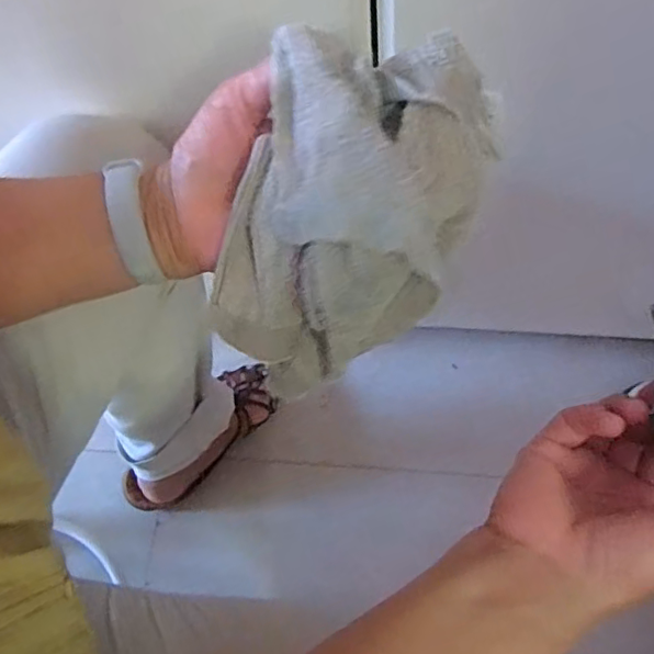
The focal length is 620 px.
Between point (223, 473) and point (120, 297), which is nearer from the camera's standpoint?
point (120, 297)

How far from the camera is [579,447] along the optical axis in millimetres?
302

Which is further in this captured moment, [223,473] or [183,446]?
[223,473]

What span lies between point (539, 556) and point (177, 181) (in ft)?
0.83

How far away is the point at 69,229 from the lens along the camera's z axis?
0.34 meters

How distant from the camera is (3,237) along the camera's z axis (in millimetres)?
335

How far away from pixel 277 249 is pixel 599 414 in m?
0.17

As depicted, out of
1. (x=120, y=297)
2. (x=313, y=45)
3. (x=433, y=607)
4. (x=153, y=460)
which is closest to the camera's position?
(x=433, y=607)

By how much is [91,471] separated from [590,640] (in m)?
0.69

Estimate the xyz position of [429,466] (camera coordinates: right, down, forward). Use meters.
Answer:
(0.126, 0.172, 0.740)

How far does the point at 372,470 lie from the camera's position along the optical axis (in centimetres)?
76.2

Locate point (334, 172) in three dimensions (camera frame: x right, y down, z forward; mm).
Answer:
(4, -64, 269)

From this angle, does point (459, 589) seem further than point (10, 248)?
No

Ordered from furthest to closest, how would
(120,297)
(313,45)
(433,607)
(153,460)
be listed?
(153,460), (120,297), (313,45), (433,607)

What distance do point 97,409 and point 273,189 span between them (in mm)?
324

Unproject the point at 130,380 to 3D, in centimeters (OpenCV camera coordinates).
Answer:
(-17.3, 4.9, 56.0)

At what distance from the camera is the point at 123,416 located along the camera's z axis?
0.62m

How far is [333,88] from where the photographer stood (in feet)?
0.89

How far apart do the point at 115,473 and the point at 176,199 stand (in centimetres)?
55.6

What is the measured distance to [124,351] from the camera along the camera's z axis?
0.53 meters

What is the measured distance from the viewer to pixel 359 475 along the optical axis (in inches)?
30.00

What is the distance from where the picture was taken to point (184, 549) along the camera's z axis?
742mm

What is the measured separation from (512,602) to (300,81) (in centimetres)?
24.0
